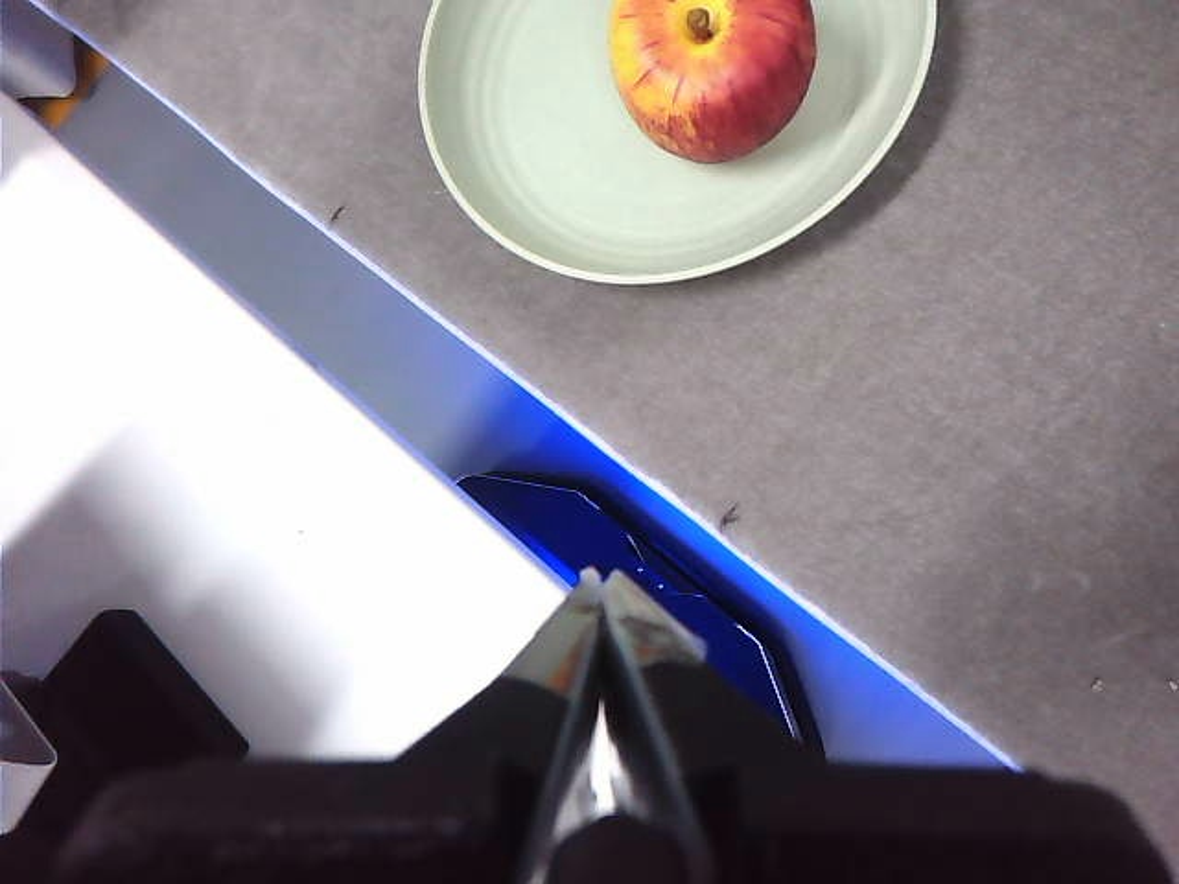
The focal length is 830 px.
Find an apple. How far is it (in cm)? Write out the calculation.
Position in the image: (710, 72)
Opposite edges: (616, 81), (809, 81)
Apparent size = 809 − 616 = 193 px
Physical size ≈ 6.5 cm
Distance = focal length × physical size / apparent size = 830 × 6.5 / 193 = 28.0 cm
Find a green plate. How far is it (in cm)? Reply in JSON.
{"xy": [538, 151], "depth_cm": 35.5}
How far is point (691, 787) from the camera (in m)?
0.07
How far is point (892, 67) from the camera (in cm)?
31.2
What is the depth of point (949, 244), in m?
0.31
